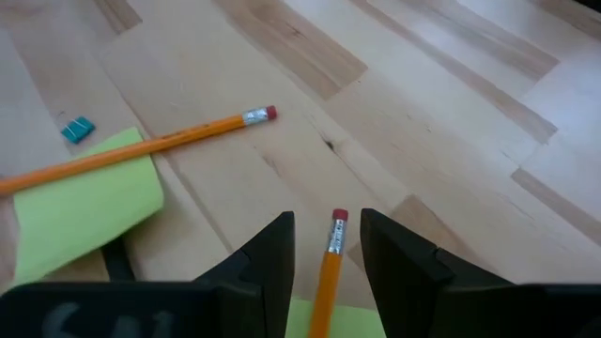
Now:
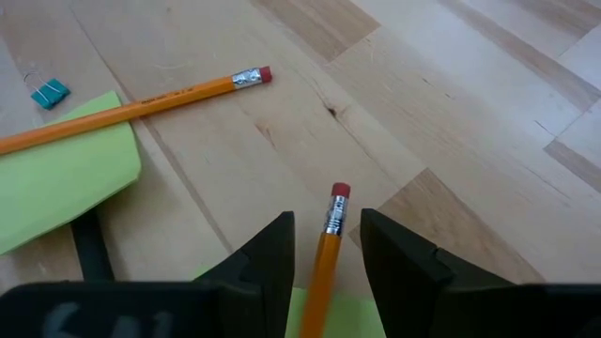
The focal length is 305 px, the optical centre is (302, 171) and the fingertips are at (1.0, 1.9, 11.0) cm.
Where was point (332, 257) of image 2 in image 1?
[334, 273]
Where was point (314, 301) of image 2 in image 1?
[320, 313]
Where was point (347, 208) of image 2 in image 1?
[346, 231]
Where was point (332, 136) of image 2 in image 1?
[331, 167]
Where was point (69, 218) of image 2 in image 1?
[100, 243]
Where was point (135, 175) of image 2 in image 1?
[160, 203]
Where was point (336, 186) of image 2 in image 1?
[336, 211]
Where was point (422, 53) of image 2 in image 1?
[405, 92]
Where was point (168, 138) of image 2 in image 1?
[186, 169]
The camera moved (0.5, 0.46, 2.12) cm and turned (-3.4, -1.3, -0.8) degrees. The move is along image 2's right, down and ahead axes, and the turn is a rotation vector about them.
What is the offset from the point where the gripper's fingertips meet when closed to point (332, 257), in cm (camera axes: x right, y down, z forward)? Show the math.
In image 1: (334, 273)
Lens distortion: small
With the camera's turn undone = (334, 273) rotated by (3.4, 1.3, 0.8) degrees = (339, 254)
Shift in x = 339 - 332 = 7 px, too small to triangulate
Depth: about 10.7 cm
Right of the camera = (x - centre x) * depth / focal length = (332 - 302) * 10.7 / 305 = 1.1 cm
Down from the camera = (y - centre y) * depth / focal length = (257 - 171) * 10.7 / 305 = 3.0 cm
Offset = (right, down, depth) - fingertips = (1.1, 3.0, 10.7) - (1.0, 1.9, 11.0) = (0.1, 1.1, -0.3) cm
Would closing now pinch that exact spot? yes
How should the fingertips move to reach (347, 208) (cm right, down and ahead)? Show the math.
In image 1: (346, 231)
Lens distortion: small
With the camera's turn undone = (346, 231) rotated by (3.4, 1.3, 0.8) degrees = (352, 213)
Shift in x = 352 - 347 = 5 px, too small to triangulate
Depth: about 13.0 cm
Right of the camera = (x - centre x) * depth / focal length = (347 - 302) * 13.0 / 305 = 1.9 cm
Down from the camera = (y - centre y) * depth / focal length = (208 - 171) * 13.0 / 305 = 1.6 cm
Offset = (right, down, depth) - fingertips = (1.9, 1.6, 13.0) - (1.0, 1.9, 11.0) = (0.9, -0.3, 2.0) cm
Would closing now pinch that exact spot? no
